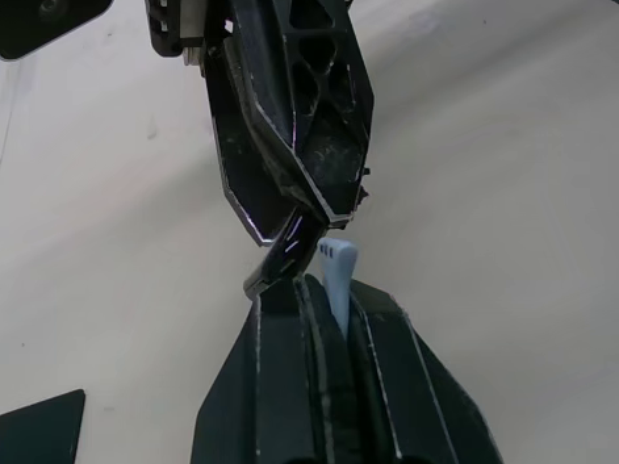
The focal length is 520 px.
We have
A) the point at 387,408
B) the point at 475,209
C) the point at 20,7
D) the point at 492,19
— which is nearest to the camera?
the point at 387,408

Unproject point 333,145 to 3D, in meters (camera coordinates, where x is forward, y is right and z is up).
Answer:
(0.107, 0.005, 0.017)

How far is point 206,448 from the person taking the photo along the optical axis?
0.195 ft

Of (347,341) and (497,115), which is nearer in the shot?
(347,341)

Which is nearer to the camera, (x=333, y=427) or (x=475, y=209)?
(x=333, y=427)

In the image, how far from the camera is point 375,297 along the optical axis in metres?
0.078

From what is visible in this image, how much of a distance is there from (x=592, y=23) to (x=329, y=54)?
0.192m

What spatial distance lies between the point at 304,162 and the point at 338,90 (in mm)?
19

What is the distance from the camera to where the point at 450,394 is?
0.064 meters

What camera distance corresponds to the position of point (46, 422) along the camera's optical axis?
227 mm

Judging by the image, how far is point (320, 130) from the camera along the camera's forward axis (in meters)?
0.107

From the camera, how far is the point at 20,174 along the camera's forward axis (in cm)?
40.5

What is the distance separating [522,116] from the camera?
227 millimetres

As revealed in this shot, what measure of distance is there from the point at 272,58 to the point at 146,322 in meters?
0.172

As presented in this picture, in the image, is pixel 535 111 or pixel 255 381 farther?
pixel 535 111

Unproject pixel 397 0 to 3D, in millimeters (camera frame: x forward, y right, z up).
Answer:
(327, 53, 141)

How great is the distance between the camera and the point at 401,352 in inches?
2.67

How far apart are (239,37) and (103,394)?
180 mm

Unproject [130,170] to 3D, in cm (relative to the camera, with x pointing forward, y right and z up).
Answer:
(33.5, -11.7, 4.0)

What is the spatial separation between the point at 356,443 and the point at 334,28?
0.282 feet

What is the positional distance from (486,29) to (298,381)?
0.261 metres

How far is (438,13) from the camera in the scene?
0.301 m

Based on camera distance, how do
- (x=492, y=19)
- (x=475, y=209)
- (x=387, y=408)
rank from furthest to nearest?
1. (x=492, y=19)
2. (x=475, y=209)
3. (x=387, y=408)
